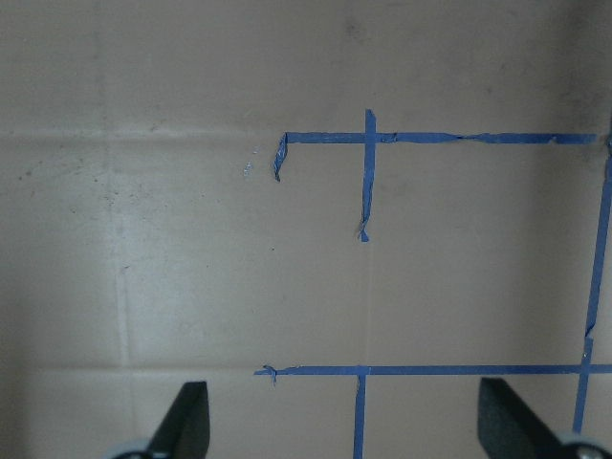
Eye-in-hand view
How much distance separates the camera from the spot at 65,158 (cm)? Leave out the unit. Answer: 42.8
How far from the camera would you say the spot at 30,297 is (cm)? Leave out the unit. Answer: 45.2
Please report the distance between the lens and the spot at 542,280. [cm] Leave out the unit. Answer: 46.0
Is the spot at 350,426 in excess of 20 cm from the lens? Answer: Yes
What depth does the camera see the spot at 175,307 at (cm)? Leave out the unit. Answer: 45.7
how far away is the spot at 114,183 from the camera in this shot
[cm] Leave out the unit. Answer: 43.3
